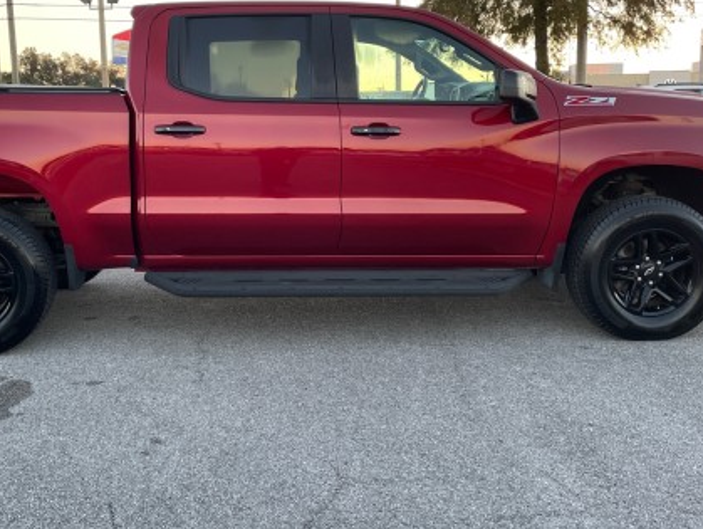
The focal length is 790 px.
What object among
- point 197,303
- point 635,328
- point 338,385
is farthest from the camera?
point 197,303

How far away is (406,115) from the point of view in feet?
14.3

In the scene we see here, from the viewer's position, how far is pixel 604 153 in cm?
447

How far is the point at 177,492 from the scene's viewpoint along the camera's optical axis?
278 centimetres

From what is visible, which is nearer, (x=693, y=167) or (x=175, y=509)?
(x=175, y=509)

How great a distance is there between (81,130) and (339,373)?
1.88 metres

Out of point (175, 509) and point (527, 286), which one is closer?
point (175, 509)

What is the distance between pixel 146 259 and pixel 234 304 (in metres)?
1.19

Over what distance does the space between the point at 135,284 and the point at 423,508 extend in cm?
403

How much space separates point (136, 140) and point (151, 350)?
3.91 feet

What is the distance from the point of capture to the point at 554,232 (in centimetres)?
456

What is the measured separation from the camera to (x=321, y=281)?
14.4 ft

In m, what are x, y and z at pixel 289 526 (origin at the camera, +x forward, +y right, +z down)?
(2.58, -0.20, 0.84)

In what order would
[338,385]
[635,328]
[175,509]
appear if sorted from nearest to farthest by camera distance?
1. [175,509]
2. [338,385]
3. [635,328]

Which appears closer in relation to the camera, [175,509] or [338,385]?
[175,509]

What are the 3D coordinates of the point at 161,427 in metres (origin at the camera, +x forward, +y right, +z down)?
(3.36, -0.81, 0.69)

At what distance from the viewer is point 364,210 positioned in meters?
4.36

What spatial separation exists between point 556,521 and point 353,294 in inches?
76.3

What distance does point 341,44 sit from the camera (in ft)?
14.5

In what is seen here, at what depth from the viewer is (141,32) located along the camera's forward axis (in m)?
4.33

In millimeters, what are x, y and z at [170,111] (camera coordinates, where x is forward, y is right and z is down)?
(4208, -982, -828)

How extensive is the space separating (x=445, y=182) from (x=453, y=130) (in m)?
0.29

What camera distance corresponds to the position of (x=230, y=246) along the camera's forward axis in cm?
439
